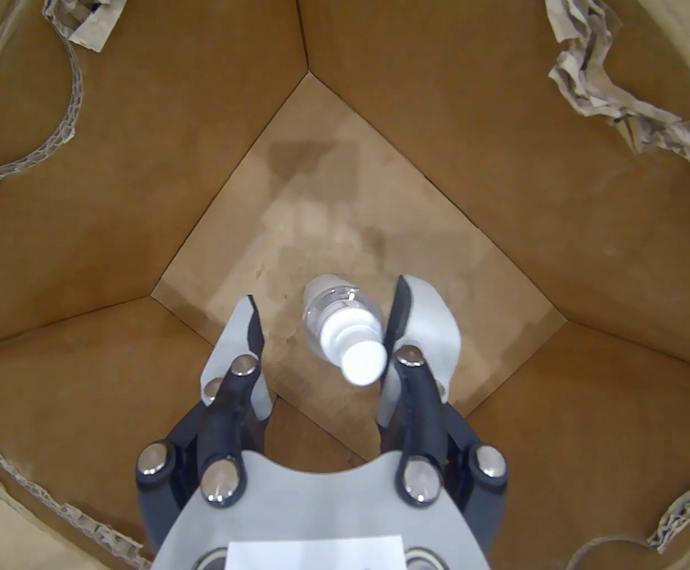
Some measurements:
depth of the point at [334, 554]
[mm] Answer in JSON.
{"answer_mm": 48}
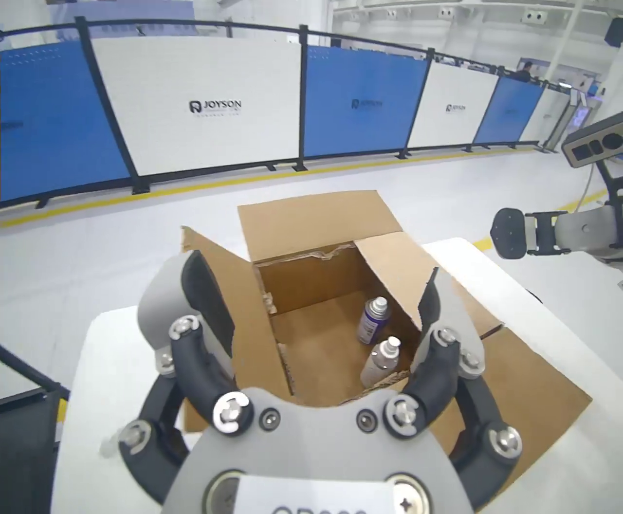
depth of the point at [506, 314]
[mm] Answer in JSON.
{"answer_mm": 523}
